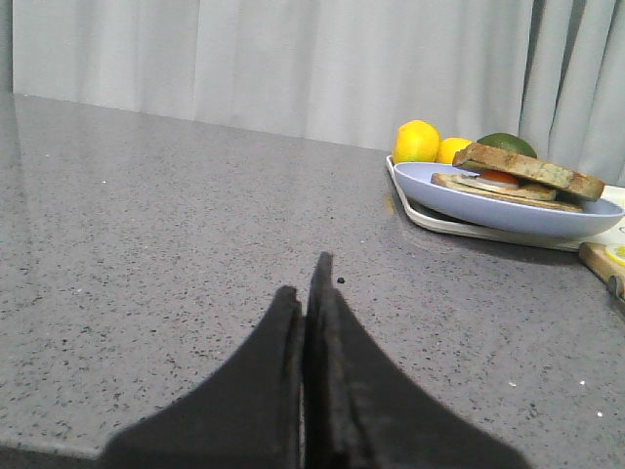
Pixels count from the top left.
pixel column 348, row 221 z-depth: 0.46 metres.
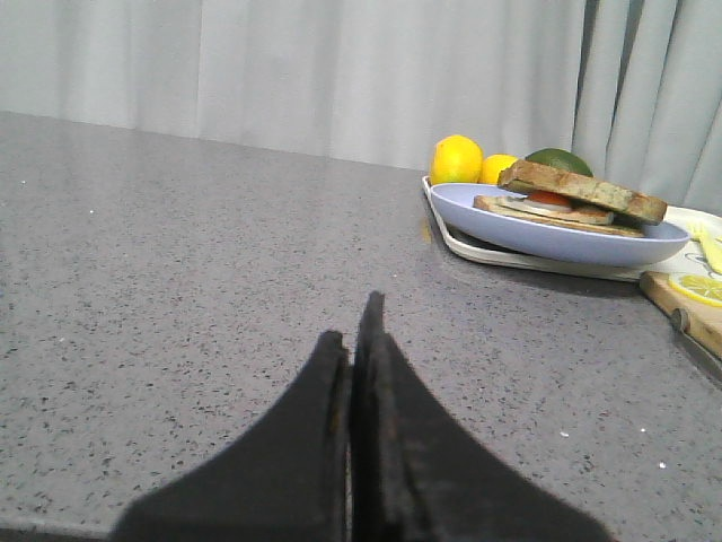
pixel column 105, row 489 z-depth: 0.20 metres.
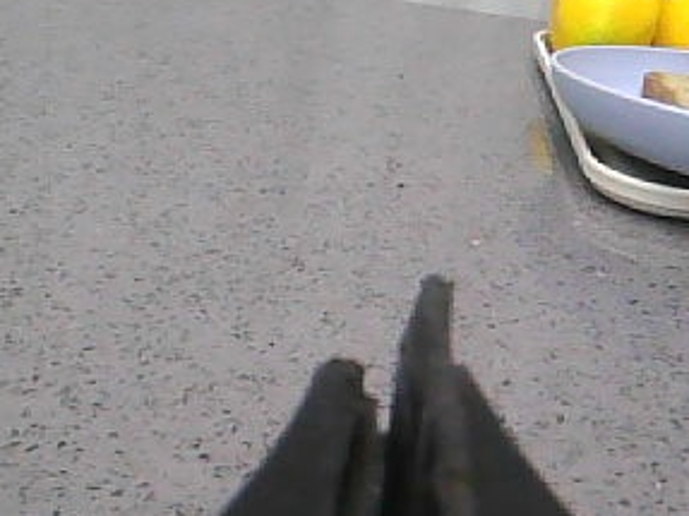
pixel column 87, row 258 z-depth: 0.37 metres.
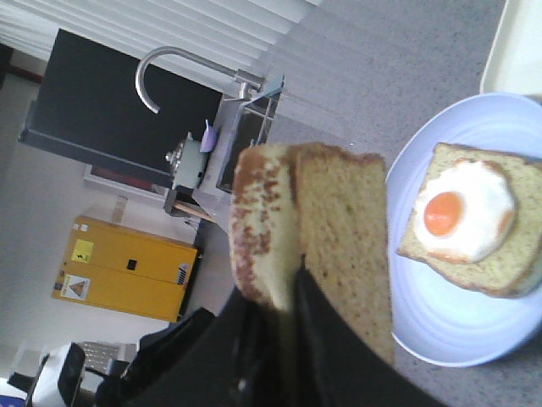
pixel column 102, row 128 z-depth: 2.08 metres.
